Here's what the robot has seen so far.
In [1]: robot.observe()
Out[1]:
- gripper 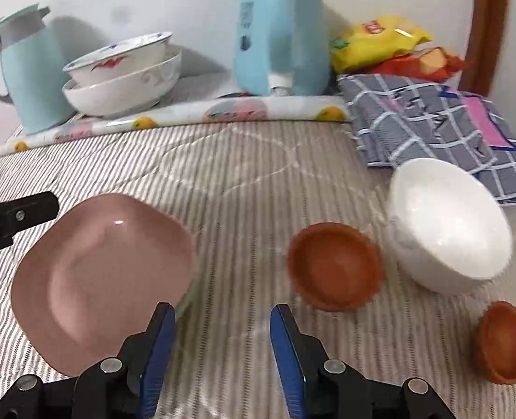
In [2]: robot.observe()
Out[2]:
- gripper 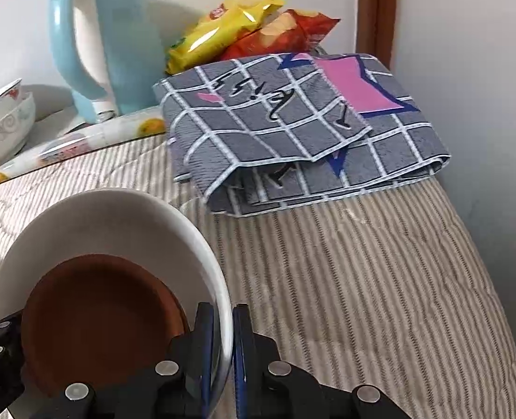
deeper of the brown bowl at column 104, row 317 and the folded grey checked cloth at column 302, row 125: The folded grey checked cloth
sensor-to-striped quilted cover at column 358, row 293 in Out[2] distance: 19.3cm
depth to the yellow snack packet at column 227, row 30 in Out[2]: 32.9cm
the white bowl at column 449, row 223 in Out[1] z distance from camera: 23.1cm
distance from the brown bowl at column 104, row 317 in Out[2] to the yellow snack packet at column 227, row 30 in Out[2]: 36.2cm
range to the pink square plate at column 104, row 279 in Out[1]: 20.8cm
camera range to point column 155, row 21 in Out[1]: 41.8cm
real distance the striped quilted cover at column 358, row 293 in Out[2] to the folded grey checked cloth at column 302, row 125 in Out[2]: 16.2cm
